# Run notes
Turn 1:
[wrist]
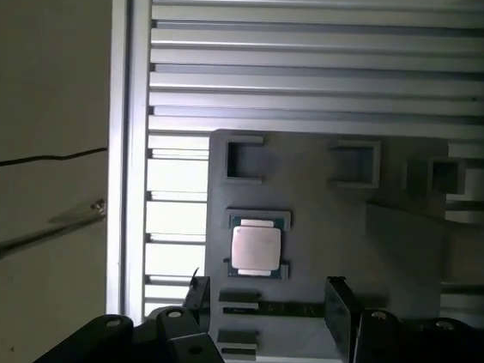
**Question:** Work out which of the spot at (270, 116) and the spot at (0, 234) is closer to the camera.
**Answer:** Closer: the spot at (270, 116)

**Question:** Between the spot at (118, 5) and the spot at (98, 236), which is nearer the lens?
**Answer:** The spot at (118, 5), I think.

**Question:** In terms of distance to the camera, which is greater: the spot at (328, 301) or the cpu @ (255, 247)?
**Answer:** The cpu @ (255, 247) is further.

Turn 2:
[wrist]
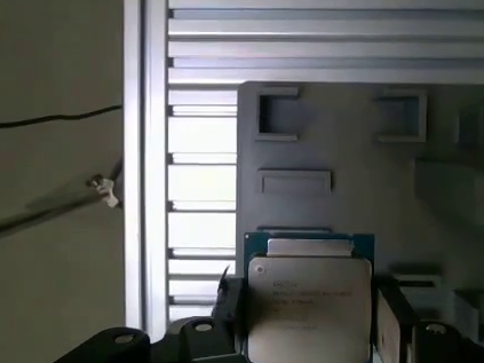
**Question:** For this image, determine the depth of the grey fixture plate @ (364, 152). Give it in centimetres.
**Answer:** Approximately 35.8 centimetres.

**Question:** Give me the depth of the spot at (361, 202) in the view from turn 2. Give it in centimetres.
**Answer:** Depth: 36.2 centimetres.

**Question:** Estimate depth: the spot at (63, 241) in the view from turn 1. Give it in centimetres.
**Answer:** It's about 115.0 centimetres away.

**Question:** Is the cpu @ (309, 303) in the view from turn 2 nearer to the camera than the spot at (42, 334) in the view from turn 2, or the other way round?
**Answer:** The nearer one is the cpu @ (309, 303) in the view from turn 2.

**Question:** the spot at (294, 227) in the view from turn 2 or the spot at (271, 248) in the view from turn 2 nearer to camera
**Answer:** The spot at (271, 248) in the view from turn 2, I think.

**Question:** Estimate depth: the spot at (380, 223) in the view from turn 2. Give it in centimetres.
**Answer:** I'd say 36.2 centimetres.

